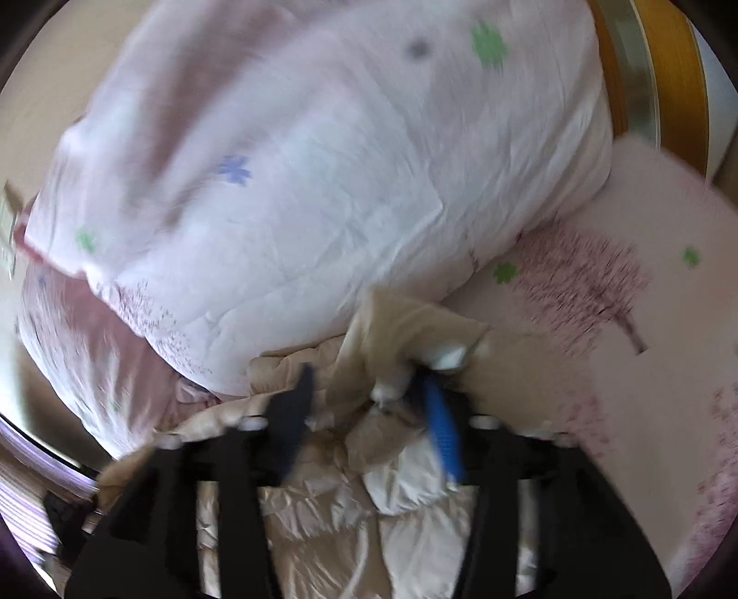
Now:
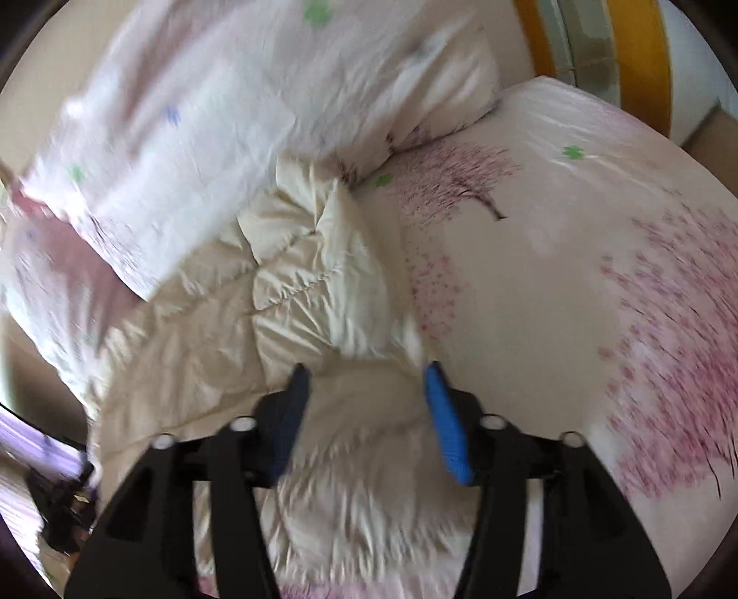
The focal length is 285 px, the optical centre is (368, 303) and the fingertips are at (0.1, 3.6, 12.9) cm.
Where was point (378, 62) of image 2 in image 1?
[543, 135]
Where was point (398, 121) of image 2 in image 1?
[539, 209]
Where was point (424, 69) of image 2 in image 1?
[576, 146]
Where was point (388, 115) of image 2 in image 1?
[534, 205]
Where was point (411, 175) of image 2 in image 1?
[538, 272]
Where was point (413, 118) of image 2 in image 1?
[551, 205]
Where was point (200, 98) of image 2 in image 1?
[292, 149]
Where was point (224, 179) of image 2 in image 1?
[323, 277]
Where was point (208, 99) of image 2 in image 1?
[307, 153]
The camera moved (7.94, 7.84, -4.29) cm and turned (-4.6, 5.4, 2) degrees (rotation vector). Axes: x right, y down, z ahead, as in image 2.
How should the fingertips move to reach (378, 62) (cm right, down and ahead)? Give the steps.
In image 1: (543, 135)
Lens distortion: too large to triangulate
Depth ≈ 16.5 cm
Right of the camera ≈ 0.8 cm
Down from the camera ≈ -19.0 cm
From the fingertips = (right, down, depth) − fingertips = (0.8, -19.0, 16.5) − (0.1, 3.6, 12.9) = (0.7, -22.6, 3.6) cm
Would closing now pinch that exact spot? no
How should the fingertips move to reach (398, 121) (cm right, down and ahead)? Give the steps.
In image 1: (539, 209)
Lens distortion: too large to triangulate
Depth ≈ 22.2 cm
Right of the camera ≈ 2.8 cm
Down from the camera ≈ -16.7 cm
From the fingertips = (right, down, depth) − fingertips = (2.8, -16.7, 22.2) − (0.1, 3.6, 12.9) = (2.7, -20.3, 9.3) cm
Would closing now pinch that exact spot? no
